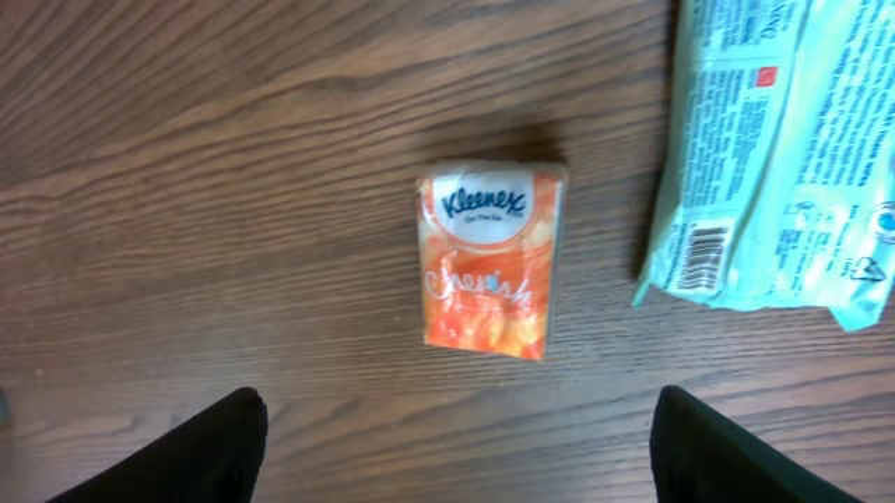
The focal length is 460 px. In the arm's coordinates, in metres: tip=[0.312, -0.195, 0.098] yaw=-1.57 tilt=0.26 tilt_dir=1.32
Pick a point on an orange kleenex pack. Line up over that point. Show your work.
Orange kleenex pack: at (490, 214)
Where the gripper would land: (500, 270)
Offset right in the picture ~ -0.005 m
Offset up in the picture ~ 0.021 m
Picture right, in the arm's axes = (cos(yaw), sin(yaw)) = (cos(-1.57), sin(-1.57)) = (0.001, -1.000)
Picture up, in the arm's axes = (-sin(yaw), cos(yaw)) = (1.000, 0.001)
Move = offset right * picture right + offset up * picture up = -0.005 * (0.001, -1.000) + 0.021 * (1.000, 0.001) = (0.021, 0.005) m
Goal = tip + move = (0.312, -0.195) + (0.021, 0.005) = (0.333, -0.190) m
Distance to move = sqrt(0.021**2 + 0.005**2) = 0.022 m
Lined up before the move (within 0.02 m)? 0.022 >= 0.02, so no
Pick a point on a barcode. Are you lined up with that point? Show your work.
Barcode: at (706, 242)
Where the gripper would land: (500, 270)
Offset right in the picture ~ 0.066 m
Offset up in the picture ~ 0.016 m
Picture right, in the arm's axes = (cos(yaw), sin(yaw)) = (cos(-1.57), sin(-1.57)) = (0.001, -1.000)
Picture up, in the arm's axes = (-sin(yaw), cos(yaw)) = (1.000, 0.001)
Move = offset right * picture right + offset up * picture up = 0.066 * (0.001, -1.000) + 0.016 * (1.000, 0.001) = (0.016, -0.066) m
Goal = tip + move = (0.312, -0.195) + (0.016, -0.066) = (0.328, -0.261) m
Distance to move = sqrt(0.016**2 + (-0.066)**2) = 0.068 m
Lined up (within 0.02 m)? 0.068 >= 0.02, so no
